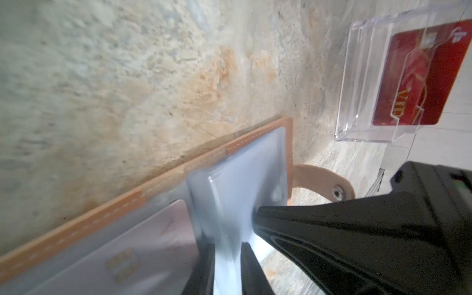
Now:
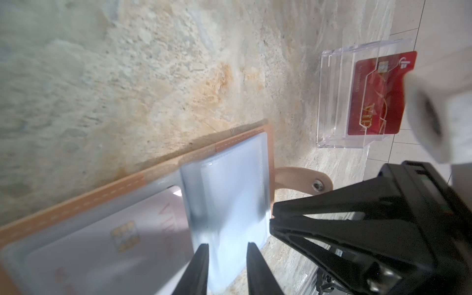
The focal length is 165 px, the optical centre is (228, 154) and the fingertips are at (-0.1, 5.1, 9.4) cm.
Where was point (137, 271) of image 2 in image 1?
out of view
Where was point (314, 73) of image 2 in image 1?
[338, 53]
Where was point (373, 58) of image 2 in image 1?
[415, 30]
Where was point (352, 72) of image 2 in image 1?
[386, 48]
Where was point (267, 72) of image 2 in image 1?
[281, 55]
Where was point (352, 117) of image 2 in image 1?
[380, 105]
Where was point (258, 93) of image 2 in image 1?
[270, 83]
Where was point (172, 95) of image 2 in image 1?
[152, 97]
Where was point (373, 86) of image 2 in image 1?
[412, 66]
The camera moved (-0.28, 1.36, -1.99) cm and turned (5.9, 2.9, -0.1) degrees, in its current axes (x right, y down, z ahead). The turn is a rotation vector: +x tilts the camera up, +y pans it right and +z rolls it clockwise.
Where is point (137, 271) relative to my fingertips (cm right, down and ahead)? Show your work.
In image 1: out of view, so can't triangulate
Depth ≈ 8.0 cm
Right of the camera ≈ -4.5 cm
Down from the camera ≈ 5.3 cm
From the fingertips = (right, down, depth) − fingertips = (-4.5, 5.3, 8.0) − (-0.1, 5.1, 9.4) = (-4.4, 0.2, -1.4) cm
Between the fingers? maybe
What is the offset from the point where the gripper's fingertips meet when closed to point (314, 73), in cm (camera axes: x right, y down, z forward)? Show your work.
In image 1: (338, 53)
Lens distortion: small
With the camera's turn undone = (338, 53) rotated by (-5.9, -2.9, 0.1) degrees = (321, 78)
Shift in x = 321 − 314 = 7 px, too small to triangulate
Depth ≈ 17.3 cm
Right of the camera ≈ 9.0 cm
Down from the camera ≈ -8.0 cm
From the fingertips = (right, down, depth) − fingertips = (9.0, -8.0, 17.3) − (-0.1, 5.1, 9.4) = (9.1, -13.1, 7.9) cm
Between the fingers? no
